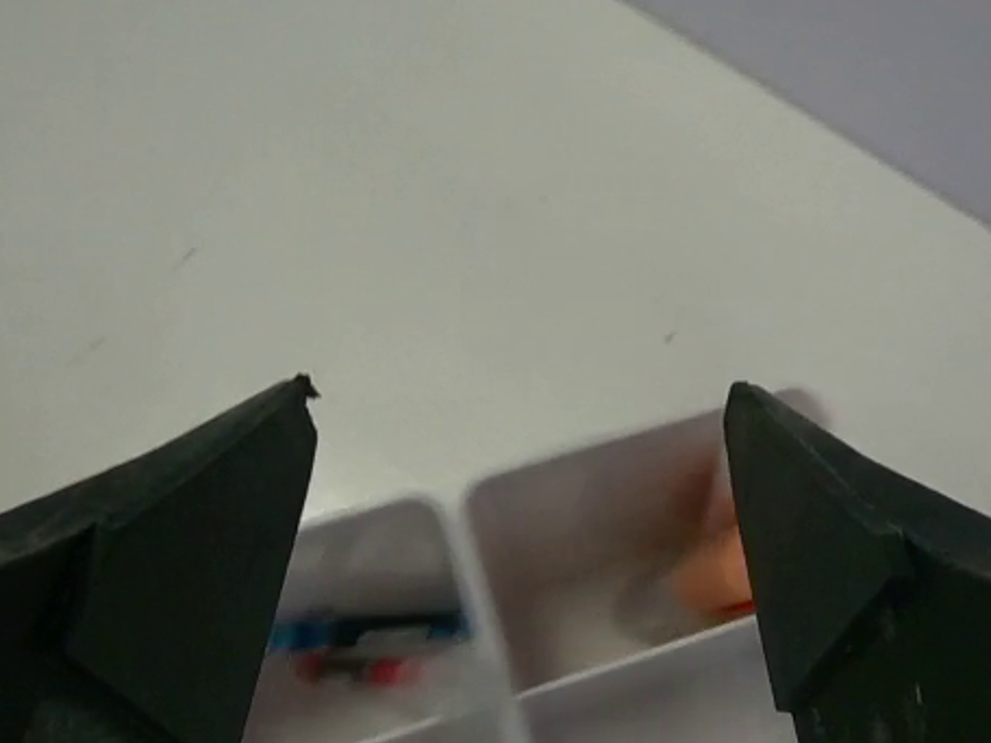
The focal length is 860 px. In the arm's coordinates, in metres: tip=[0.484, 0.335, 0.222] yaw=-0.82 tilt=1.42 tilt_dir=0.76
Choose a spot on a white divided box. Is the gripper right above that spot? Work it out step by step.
White divided box: at (596, 722)
Where the gripper would land: (540, 614)
Gap right in the image: about 0.020 m
Gap up in the image: about -0.034 m
Image right, in the arm's axes = (cos(yaw), sin(yaw)) = (cos(-0.82), sin(-0.82)) = (0.682, -0.731)
Image up, in the arm's axes = (-sin(yaw), cos(yaw)) = (0.731, 0.682)
Move = gap right * image right + gap up * image up = 0.020 * (0.682, -0.731) + (-0.034) * (0.731, 0.682) = (-0.011, -0.038) m
Goal = tip + move = (0.484, 0.335) + (-0.011, -0.038) = (0.473, 0.297) m
Length of the move = sqrt((-0.011)^2 + (-0.038)^2) = 0.040 m
Lined up (within 0.02 m)? 0.040 >= 0.02, so no
